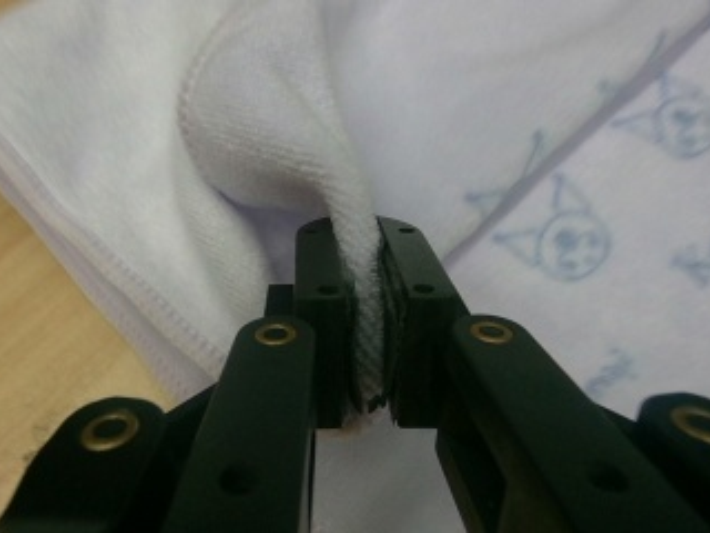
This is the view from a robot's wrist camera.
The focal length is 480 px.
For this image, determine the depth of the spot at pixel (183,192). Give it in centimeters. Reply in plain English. The spot at pixel (183,192) lies at roughly 12.4 cm from the camera.
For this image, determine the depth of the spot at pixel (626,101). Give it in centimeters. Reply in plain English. The spot at pixel (626,101) lies at roughly 14.9 cm from the camera.
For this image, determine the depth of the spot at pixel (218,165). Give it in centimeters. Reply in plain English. The spot at pixel (218,165) lies at roughly 12.0 cm from the camera.
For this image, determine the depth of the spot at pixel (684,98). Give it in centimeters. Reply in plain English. The spot at pixel (684,98) lies at roughly 14.9 cm from the camera.
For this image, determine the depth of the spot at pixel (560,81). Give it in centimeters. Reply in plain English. The spot at pixel (560,81) lies at roughly 15.2 cm from the camera.
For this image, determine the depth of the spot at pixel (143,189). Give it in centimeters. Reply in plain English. The spot at pixel (143,189) lies at roughly 12.4 cm from the camera.
